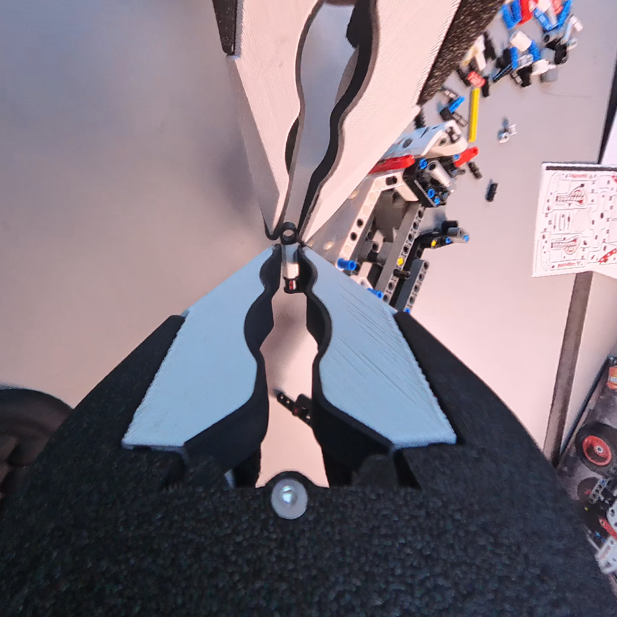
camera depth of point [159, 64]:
7.0in.
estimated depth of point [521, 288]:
13.3in.
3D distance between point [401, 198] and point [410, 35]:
4.0in.
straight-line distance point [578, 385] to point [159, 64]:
20.1in.
